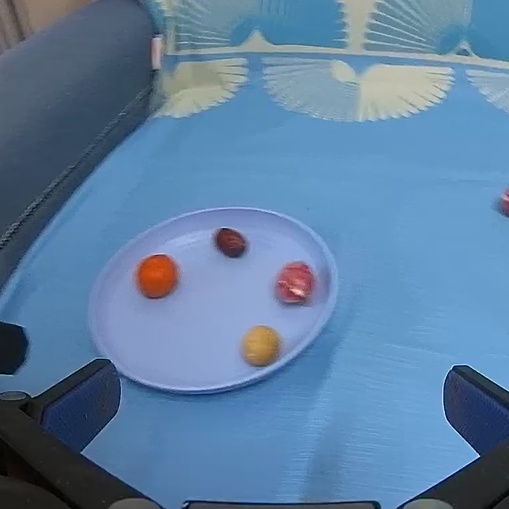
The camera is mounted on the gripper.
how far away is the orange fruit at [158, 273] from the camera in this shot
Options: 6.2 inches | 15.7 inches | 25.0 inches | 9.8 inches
15.7 inches
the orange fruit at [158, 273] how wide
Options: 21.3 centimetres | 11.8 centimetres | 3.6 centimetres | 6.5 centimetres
3.6 centimetres
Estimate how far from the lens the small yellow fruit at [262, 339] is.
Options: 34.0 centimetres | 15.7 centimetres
34.0 centimetres
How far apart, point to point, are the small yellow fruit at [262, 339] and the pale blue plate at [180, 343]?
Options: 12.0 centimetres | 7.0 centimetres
7.0 centimetres
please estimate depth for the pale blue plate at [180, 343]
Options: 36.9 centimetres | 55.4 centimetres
36.9 centimetres
